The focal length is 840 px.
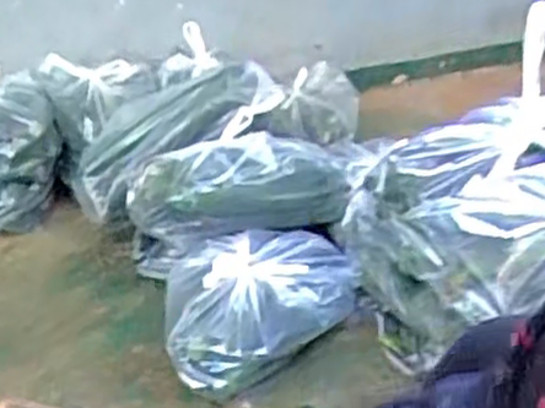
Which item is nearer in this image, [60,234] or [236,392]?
[236,392]

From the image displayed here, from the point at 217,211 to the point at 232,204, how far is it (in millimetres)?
23

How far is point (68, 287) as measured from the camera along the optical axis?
1276 millimetres

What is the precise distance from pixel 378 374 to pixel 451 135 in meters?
0.328

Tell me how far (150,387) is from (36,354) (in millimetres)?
177

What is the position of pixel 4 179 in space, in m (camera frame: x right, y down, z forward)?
(-0.426, -0.040, 1.307)

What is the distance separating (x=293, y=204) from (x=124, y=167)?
0.258m

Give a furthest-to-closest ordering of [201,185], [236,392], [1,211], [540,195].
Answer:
[1,211], [201,185], [236,392], [540,195]

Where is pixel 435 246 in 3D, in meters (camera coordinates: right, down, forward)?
(0.170, 0.046, 0.923)

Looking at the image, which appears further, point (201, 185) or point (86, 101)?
point (86, 101)

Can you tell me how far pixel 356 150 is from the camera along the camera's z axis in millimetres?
1517

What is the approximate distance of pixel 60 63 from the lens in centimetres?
138.7

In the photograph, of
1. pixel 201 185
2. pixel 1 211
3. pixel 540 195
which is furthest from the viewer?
pixel 1 211

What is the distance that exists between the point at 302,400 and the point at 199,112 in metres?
0.483

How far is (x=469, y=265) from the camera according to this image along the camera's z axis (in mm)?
889

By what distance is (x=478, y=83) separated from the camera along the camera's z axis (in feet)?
7.574

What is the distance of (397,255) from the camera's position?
1.072 m

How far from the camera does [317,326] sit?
111.2cm

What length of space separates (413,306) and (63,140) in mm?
647

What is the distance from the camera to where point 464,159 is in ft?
3.435

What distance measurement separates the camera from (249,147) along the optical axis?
1248 mm

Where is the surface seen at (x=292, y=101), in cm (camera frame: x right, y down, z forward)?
(3.6, -19.2, 160.1)

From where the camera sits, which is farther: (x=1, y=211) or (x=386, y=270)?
(x=1, y=211)
